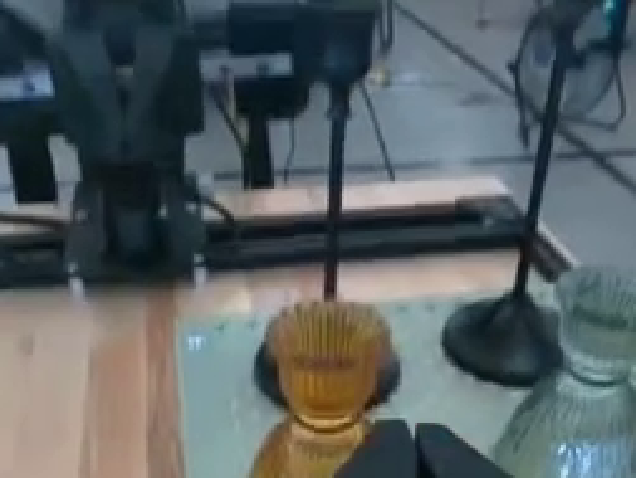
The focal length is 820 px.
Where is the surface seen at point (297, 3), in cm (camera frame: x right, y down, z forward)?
(-1.0, -12.2, 44.3)

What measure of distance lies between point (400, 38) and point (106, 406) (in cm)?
479.5

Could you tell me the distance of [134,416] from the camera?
22.26 inches

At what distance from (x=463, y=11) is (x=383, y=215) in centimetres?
490.0

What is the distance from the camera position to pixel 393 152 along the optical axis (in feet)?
11.411

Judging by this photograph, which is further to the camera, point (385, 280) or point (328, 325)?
point (385, 280)

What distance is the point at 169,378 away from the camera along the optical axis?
0.606 meters

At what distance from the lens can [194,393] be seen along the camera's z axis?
0.368 m

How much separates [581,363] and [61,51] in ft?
0.955

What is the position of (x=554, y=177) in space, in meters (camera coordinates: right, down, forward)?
(0.938, -0.239, 3.267)

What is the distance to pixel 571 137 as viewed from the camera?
3.706 metres

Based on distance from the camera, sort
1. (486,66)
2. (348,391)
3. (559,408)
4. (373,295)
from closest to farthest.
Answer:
(348,391)
(559,408)
(373,295)
(486,66)

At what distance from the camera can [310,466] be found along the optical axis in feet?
0.869

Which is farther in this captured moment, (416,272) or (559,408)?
(416,272)

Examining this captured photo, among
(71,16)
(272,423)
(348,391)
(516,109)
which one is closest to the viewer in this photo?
(348,391)

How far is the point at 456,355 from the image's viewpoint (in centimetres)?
38.8

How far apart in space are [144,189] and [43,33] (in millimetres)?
298

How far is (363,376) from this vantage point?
248mm

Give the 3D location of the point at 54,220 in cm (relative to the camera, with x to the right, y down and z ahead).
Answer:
(-26.0, -1.7, 82.1)

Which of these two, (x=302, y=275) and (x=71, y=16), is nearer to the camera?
(x=71, y=16)

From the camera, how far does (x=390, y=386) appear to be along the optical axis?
0.370 metres

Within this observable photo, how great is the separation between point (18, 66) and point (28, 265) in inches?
12.25
